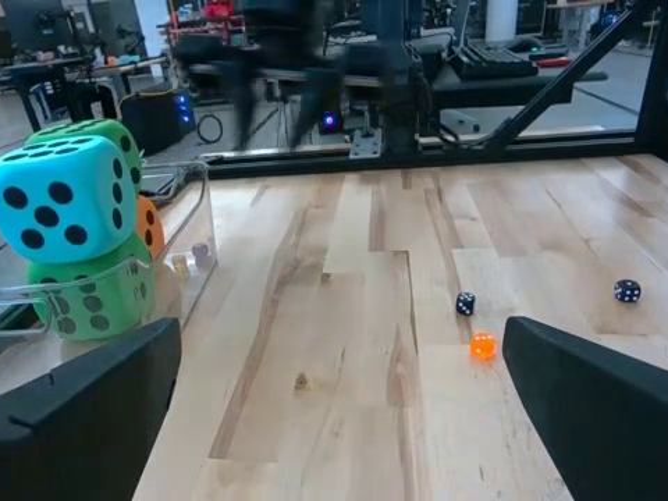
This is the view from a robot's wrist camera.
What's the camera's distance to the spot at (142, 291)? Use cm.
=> about 37.8 cm
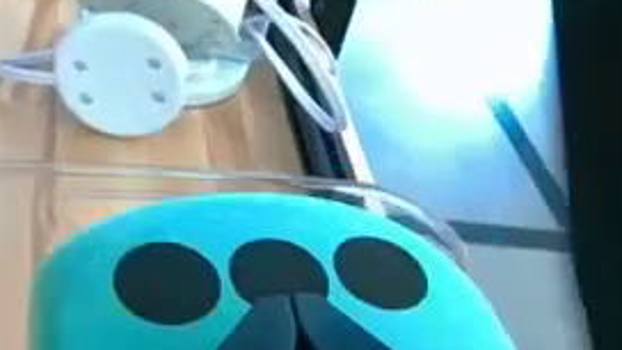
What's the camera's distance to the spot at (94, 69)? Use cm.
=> about 36.7 cm
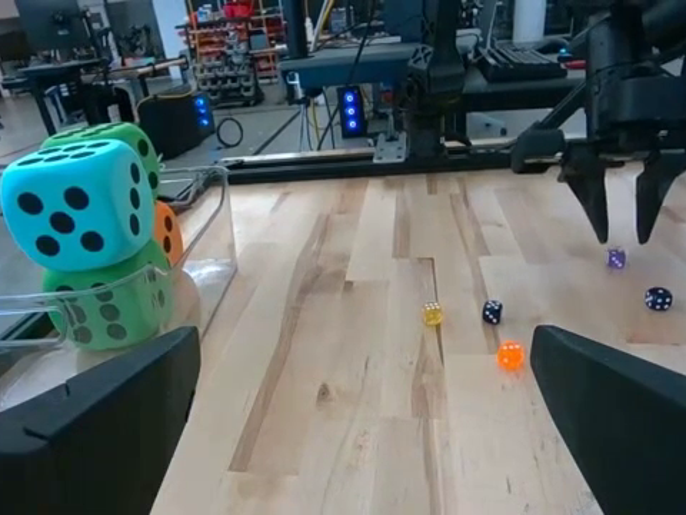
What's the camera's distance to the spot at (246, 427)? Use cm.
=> about 30.1 cm
